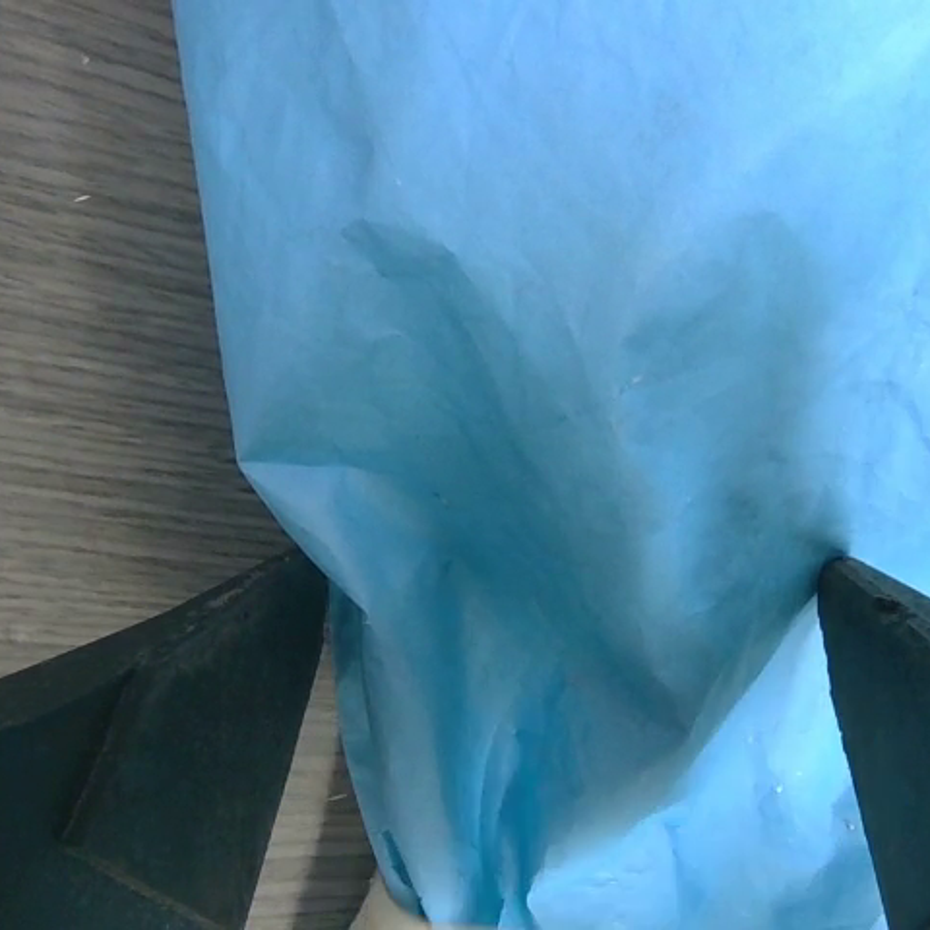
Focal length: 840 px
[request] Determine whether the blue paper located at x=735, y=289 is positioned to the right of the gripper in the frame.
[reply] yes
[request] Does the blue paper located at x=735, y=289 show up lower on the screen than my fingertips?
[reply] no
